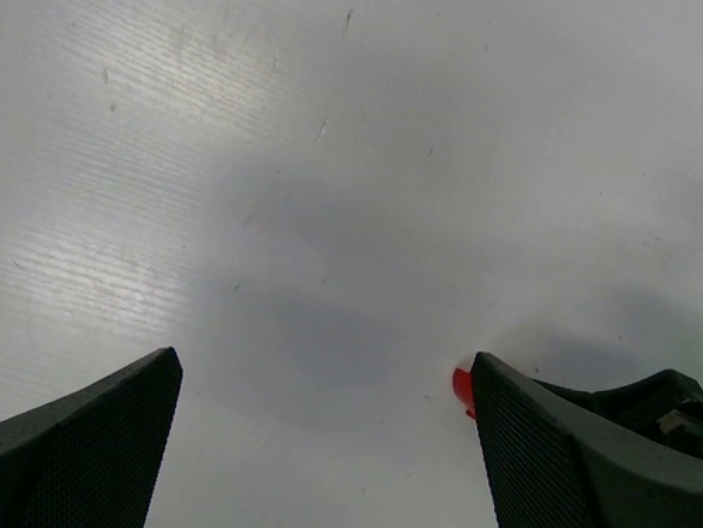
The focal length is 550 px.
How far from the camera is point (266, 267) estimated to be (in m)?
0.320

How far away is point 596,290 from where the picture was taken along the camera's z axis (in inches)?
14.34

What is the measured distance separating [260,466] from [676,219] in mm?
316

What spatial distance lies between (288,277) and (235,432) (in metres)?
0.104

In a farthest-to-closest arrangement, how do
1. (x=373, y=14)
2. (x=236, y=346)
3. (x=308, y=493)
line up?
(x=308, y=493), (x=236, y=346), (x=373, y=14)

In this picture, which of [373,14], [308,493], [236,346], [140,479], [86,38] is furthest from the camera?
[308,493]

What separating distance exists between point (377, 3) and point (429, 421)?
0.831 ft

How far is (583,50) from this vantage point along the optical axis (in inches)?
12.97

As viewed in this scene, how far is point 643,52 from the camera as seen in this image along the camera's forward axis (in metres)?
0.337

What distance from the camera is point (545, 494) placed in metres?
0.092

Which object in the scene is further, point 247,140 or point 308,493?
point 308,493

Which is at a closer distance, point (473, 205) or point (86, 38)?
point (86, 38)

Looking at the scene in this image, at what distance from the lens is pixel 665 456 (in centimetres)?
8.0

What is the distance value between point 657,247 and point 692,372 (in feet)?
0.335

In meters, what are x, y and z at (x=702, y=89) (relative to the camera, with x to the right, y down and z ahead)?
(0.219, -0.108, 0.349)

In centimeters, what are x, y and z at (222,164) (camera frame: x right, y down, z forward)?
(-7.0, -5.4, 30.3)

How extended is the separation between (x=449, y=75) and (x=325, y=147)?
0.081 meters

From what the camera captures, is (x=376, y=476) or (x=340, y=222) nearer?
(x=340, y=222)

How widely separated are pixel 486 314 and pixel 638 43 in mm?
185

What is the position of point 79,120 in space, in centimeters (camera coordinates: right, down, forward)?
(-14.0, -7.4, 28.6)

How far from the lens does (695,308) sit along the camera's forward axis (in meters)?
0.383

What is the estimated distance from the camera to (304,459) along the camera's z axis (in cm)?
34.9

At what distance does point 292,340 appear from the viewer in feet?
1.089
